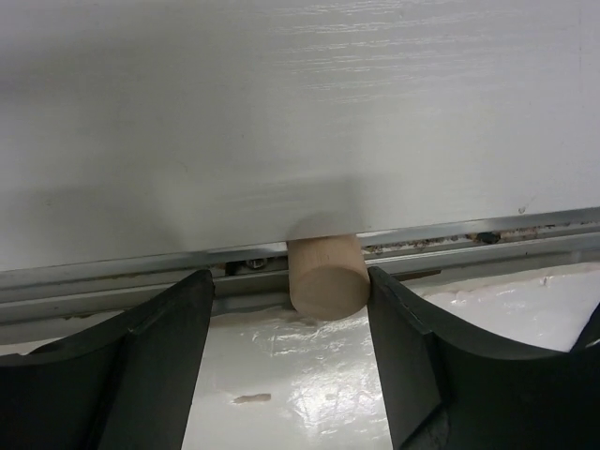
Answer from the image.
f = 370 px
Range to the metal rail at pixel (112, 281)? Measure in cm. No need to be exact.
14 cm, roughly.

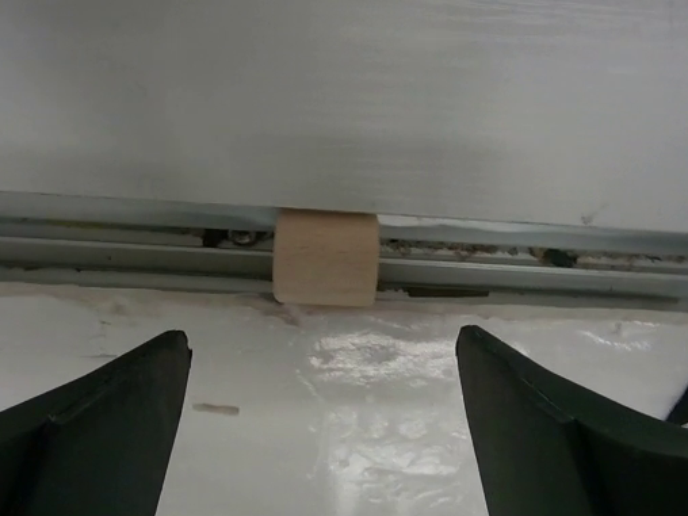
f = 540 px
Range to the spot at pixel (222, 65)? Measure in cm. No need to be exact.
13 cm, roughly.

